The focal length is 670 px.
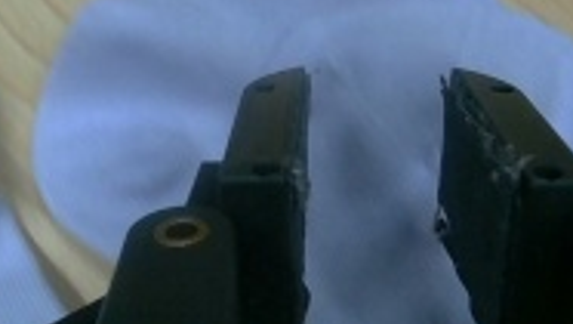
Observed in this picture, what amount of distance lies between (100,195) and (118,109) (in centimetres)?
1.8

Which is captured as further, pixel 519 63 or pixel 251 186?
pixel 519 63

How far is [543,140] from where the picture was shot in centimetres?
8.0

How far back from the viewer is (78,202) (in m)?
0.132

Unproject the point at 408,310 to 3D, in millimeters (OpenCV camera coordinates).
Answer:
(19, 23, 109)

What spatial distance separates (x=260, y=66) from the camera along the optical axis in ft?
0.430

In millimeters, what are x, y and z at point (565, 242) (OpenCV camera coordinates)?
(31, 9, 74)

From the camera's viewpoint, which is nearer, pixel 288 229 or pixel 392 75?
pixel 288 229

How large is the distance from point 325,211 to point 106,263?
0.045 meters

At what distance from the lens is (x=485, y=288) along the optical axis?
82mm

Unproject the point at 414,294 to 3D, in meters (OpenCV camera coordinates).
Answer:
(0.021, 0.021, 0.110)

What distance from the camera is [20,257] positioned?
126 millimetres

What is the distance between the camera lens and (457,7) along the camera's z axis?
0.144 m

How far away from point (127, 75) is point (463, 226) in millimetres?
77

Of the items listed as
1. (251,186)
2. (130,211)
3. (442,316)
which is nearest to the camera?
(251,186)

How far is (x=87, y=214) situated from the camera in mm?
132

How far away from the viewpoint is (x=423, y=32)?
12.9 cm

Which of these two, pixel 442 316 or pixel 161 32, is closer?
pixel 442 316

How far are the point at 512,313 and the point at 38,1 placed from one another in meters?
0.116

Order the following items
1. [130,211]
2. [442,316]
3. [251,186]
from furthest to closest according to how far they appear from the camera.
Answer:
1. [130,211]
2. [442,316]
3. [251,186]

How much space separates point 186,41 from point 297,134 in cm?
5.8

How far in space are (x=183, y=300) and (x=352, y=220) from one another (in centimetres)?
5.6

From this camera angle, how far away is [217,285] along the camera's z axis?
64mm
